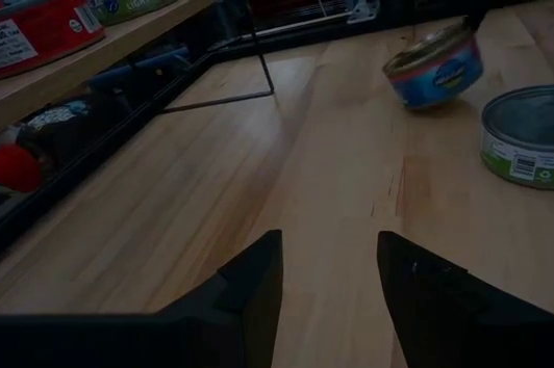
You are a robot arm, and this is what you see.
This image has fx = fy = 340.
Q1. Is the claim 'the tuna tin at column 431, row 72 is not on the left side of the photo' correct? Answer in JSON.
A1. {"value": "yes"}

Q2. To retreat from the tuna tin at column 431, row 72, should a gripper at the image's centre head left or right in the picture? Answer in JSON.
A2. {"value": "left"}

